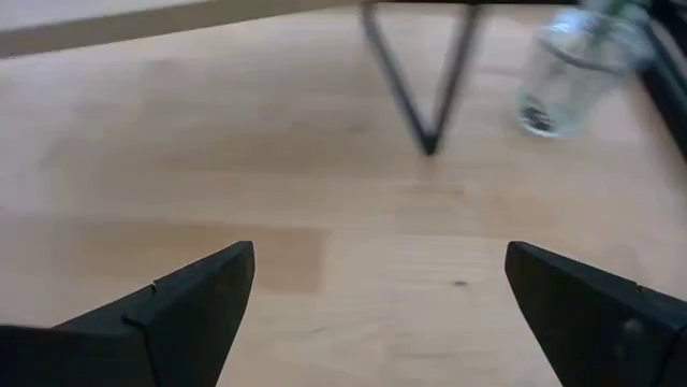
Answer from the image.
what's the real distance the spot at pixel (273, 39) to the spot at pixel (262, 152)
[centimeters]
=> 16.2 cm
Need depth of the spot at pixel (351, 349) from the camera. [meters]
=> 0.223 m
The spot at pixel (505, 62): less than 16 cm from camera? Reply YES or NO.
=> NO
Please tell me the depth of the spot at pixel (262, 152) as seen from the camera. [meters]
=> 0.306 m
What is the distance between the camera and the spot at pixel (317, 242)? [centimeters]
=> 26.2 cm
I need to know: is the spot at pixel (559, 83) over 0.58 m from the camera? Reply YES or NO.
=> NO
